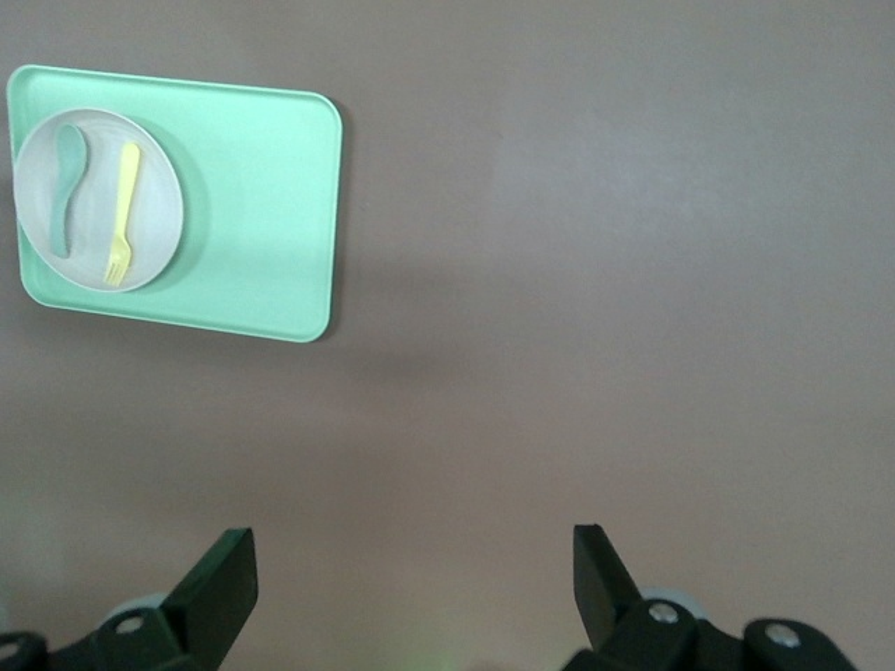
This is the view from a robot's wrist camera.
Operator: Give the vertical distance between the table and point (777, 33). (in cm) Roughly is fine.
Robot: Its height is 0cm.
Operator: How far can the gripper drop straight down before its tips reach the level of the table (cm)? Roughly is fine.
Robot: The drop is 43cm.
